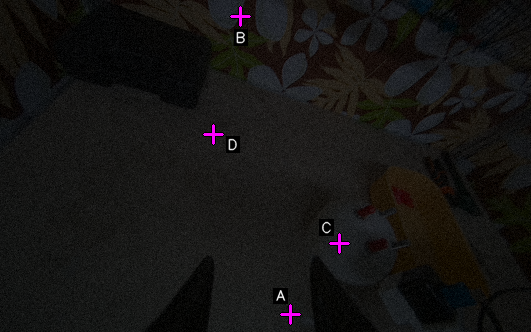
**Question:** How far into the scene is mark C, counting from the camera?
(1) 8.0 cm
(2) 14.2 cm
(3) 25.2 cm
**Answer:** 3

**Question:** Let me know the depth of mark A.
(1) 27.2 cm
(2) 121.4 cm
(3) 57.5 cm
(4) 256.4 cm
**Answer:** 1

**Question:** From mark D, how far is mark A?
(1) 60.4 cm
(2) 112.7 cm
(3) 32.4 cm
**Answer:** 3

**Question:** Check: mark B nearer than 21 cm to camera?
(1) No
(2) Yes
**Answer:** 1

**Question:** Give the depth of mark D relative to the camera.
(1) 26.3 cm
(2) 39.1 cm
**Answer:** 2

